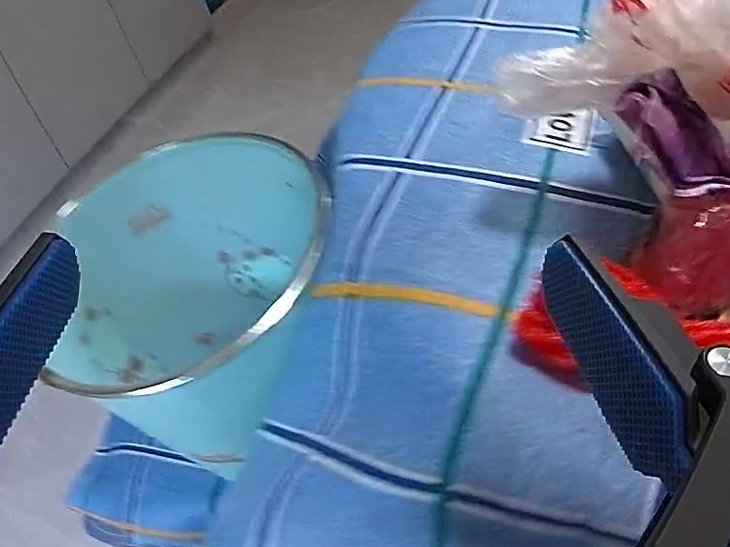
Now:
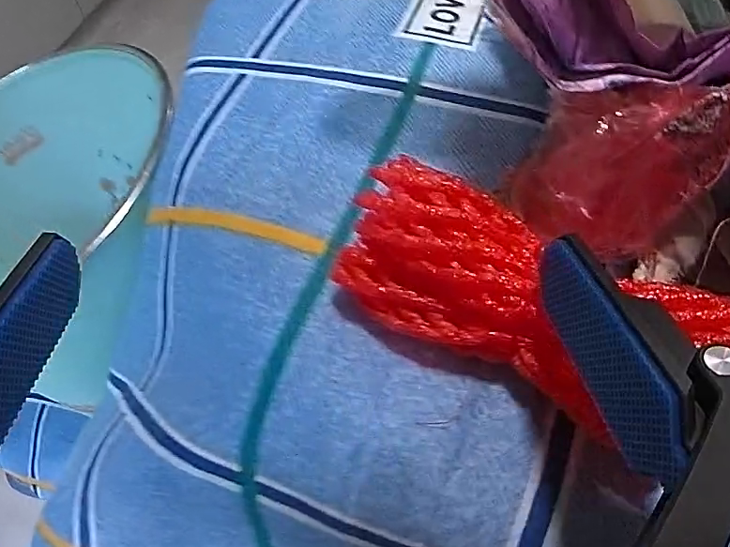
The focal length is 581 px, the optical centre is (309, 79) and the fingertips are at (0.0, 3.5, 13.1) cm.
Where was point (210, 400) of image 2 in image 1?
[409, 432]
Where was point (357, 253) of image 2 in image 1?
[532, 315]
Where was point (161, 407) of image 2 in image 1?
[354, 443]
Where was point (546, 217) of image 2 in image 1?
[659, 283]
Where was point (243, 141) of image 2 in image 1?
[414, 229]
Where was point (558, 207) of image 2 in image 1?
[668, 276]
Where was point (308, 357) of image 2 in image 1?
[493, 391]
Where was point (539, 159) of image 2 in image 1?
[649, 242]
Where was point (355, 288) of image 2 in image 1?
[530, 339]
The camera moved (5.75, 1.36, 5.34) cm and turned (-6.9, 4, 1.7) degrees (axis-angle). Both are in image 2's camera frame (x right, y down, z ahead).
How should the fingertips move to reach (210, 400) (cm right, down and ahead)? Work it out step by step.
Same point in image 1: (409, 432)
Lens distortion: too large to triangulate
Estimated depth ≈ 15.1 cm
Right of the camera ≈ -2.9 cm
Down from the camera ≈ 9.5 cm
Offset = (right, down, depth) − fingertips = (-2.9, 9.5, 15.1) − (0.0, 3.5, 13.1) = (-2.9, 6.0, 2.0) cm
Between the fingers? no
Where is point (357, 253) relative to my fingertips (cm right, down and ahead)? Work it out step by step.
Same point in image 1: (532, 315)
Lens distortion: too large to triangulate
Estimated depth ≈ 14.9 cm
Right of the camera ≈ 1.3 cm
Down from the camera ≈ 4.6 cm
Offset = (right, down, depth) − fingertips = (1.3, 4.6, 14.9) − (0.0, 3.5, 13.1) = (1.3, 1.1, 1.8) cm
Between the fingers? maybe
